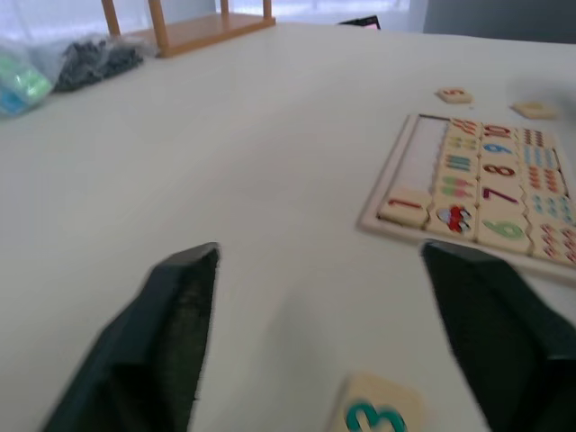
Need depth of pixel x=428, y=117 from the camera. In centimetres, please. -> 37.6 cm
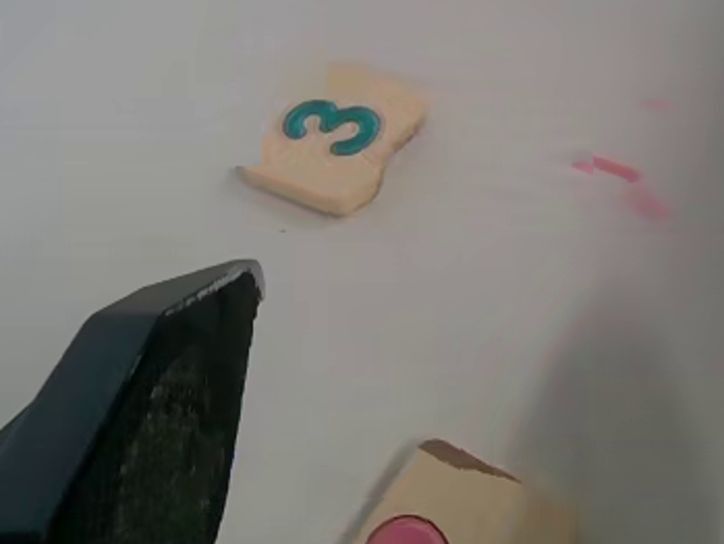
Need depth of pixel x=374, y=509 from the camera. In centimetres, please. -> 13.7 cm
